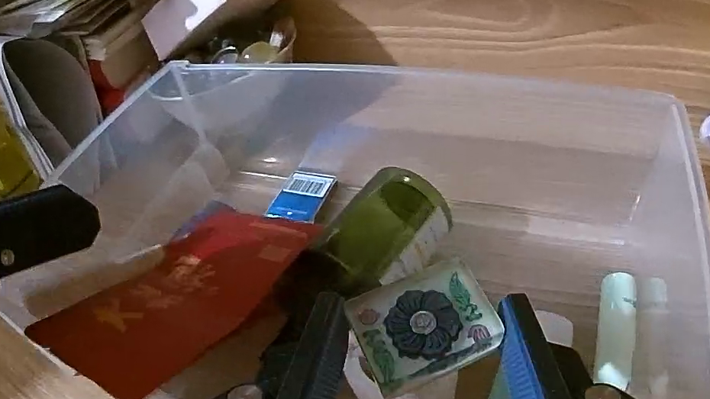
Which way should the red envelope be pushed to move it toward the middle of the photo, left or right? Answer: Right
Would a block dropped immediately to the image-left of the dark flower at x=424, y=324 crowd the space between the dark flower at x=424, y=324 and the red envelope? Answer: Yes
